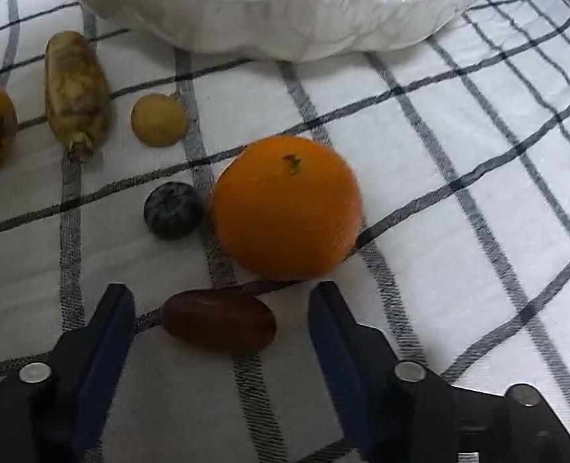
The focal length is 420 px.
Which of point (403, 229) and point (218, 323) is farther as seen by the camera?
point (403, 229)

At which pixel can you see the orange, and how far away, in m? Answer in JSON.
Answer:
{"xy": [286, 206], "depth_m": 0.116}

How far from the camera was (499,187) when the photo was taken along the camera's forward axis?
0.566 ft

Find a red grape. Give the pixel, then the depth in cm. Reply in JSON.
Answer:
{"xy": [218, 319], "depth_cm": 11.7}

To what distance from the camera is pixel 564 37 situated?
0.263 meters

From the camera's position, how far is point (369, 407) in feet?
0.245

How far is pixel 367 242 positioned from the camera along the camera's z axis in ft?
0.499

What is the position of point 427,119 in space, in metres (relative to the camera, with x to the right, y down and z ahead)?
(0.071, -0.052, 0.191)

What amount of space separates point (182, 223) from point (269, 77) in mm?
98

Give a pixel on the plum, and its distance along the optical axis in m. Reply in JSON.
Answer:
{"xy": [173, 209], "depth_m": 0.137}

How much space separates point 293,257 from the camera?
12.1 centimetres

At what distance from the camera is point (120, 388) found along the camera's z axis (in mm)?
115

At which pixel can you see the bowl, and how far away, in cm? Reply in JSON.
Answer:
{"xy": [282, 23], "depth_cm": 14.2}

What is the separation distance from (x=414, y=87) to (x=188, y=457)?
195 mm

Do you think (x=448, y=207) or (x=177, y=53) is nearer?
(x=448, y=207)

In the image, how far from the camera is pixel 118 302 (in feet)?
0.327

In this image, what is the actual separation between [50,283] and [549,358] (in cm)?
18.6

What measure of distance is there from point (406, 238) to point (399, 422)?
0.091 m

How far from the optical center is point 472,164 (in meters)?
0.178

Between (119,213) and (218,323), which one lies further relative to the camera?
(119,213)

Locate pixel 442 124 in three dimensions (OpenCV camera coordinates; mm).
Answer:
(79, -50, 191)
